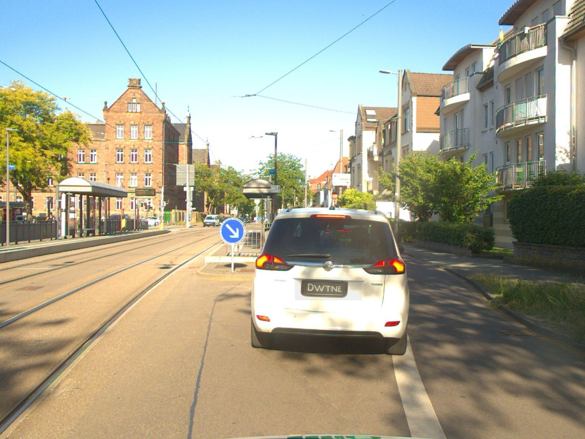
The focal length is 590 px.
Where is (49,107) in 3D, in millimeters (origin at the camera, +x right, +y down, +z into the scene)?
(-23067, -10181, 56484)

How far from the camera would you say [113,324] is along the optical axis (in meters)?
8.47

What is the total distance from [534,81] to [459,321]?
21.0 meters

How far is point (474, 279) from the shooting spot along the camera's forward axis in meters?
14.7

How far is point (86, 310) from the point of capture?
32.0 ft

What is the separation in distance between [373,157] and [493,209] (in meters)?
31.4

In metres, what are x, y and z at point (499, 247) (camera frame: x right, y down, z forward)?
(9.90, 1.26, 27.97)

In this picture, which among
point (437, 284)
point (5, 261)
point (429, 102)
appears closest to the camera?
point (437, 284)

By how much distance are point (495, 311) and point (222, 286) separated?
18.8ft

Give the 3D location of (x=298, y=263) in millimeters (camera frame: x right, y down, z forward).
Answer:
(62, 447, 6285)

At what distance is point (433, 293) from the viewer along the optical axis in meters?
12.7

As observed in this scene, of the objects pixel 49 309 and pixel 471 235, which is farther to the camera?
pixel 471 235

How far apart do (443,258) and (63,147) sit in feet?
151

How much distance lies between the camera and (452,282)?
48.6 ft

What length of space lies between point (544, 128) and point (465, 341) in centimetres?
2096

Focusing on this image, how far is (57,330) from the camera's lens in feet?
26.7

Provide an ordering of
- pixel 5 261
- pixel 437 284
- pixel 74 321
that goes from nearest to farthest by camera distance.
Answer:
pixel 74 321
pixel 437 284
pixel 5 261

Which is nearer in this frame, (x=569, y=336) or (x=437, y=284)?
(x=569, y=336)

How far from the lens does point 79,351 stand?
6.95 meters

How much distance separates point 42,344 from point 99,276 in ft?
27.5

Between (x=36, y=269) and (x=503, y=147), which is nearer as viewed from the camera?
(x=36, y=269)

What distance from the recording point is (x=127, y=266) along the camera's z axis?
18.4 m

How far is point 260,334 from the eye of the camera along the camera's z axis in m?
6.56
